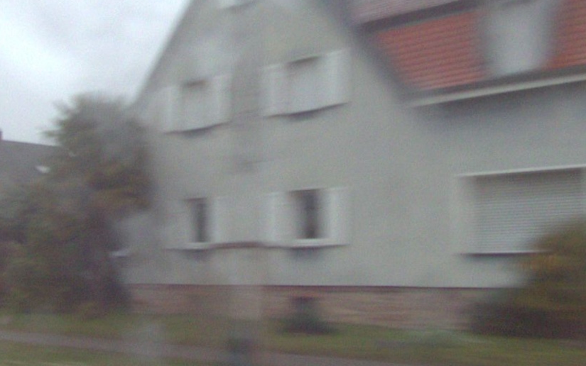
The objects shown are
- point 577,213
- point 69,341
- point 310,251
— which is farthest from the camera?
point 310,251

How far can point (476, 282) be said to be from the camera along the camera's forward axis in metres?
13.6

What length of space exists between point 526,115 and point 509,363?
4854mm

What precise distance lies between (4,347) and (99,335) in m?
2.50

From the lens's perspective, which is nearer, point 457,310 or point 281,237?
point 457,310

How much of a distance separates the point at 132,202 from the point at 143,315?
3.38 meters

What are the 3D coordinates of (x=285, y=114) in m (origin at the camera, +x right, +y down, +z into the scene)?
(-0.22, -1.46, 16.14)

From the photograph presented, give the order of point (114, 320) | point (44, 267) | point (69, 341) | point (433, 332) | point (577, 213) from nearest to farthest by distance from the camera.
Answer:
point (433, 332)
point (577, 213)
point (69, 341)
point (114, 320)
point (44, 267)

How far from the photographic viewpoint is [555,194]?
13.4 meters

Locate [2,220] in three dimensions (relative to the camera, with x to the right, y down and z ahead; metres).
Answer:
(-8.98, 1.10, 20.94)

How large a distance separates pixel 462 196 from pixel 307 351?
435 centimetres

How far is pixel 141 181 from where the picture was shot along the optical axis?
639 inches

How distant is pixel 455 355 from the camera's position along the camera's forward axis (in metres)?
11.0

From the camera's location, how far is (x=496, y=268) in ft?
44.3

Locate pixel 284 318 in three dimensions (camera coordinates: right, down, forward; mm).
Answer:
(-180, 2519, 13501)

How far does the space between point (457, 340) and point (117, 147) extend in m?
9.04

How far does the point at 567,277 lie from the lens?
12558mm

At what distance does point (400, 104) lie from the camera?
14759 mm

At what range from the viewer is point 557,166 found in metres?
13.2

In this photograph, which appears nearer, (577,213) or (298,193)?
(577,213)

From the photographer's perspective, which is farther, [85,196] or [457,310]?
[85,196]

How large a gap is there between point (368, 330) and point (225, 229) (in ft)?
14.1

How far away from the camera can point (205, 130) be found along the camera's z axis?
17220 millimetres
